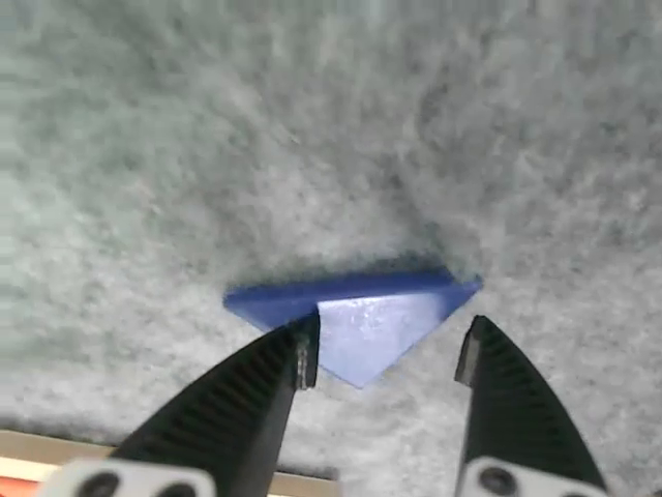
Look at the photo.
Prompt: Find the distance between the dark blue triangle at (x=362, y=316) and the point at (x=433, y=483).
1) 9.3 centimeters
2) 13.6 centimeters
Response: 1

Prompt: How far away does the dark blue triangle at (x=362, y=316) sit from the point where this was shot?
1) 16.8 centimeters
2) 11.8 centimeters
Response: 2

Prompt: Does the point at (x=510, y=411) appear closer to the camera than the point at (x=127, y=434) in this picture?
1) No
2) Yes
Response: 2

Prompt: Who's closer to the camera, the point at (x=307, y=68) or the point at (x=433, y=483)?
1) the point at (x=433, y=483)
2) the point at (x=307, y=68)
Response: 2

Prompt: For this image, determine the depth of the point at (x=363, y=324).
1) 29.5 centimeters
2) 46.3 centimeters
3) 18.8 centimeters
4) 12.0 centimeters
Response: 4

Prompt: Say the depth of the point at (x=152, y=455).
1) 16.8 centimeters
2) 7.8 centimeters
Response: 2

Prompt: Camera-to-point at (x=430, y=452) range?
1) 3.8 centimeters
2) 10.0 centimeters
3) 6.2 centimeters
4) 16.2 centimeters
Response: 4

